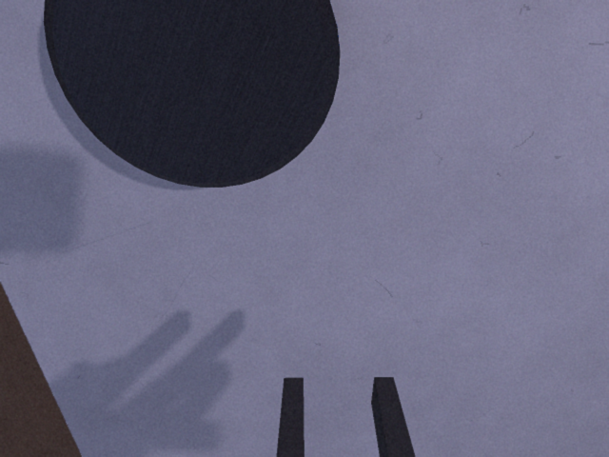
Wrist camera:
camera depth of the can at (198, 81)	14 cm
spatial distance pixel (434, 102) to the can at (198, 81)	9 cm
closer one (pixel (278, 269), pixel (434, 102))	pixel (434, 102)
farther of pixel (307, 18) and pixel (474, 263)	pixel (474, 263)
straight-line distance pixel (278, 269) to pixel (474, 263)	9 cm
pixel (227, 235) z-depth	21 cm
